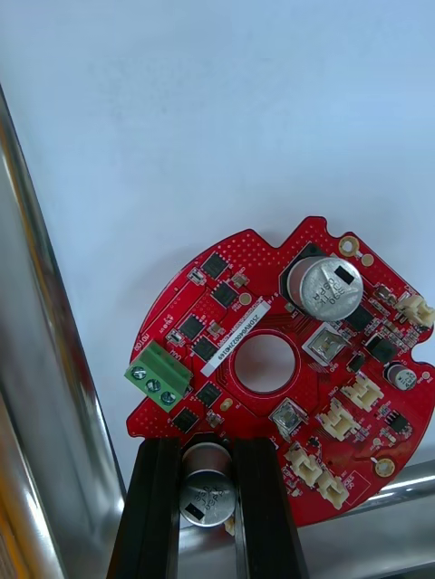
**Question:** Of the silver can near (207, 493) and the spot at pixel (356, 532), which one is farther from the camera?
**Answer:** spot at pixel (356, 532)

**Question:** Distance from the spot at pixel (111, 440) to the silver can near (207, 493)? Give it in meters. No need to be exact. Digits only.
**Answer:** 0.06

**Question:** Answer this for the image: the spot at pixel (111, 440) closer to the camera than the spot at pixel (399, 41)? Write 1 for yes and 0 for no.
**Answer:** 0

